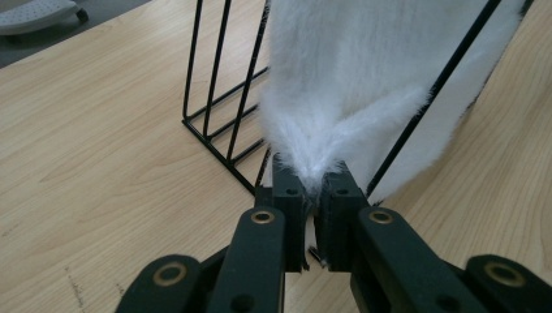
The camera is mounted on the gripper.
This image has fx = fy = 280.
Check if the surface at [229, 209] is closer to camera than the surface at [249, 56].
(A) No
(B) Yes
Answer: B
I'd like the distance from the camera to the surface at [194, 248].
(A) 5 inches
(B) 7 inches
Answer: B
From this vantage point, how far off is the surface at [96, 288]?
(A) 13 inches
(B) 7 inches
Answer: B
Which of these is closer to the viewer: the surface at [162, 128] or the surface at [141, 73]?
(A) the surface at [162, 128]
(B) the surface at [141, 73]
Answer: A
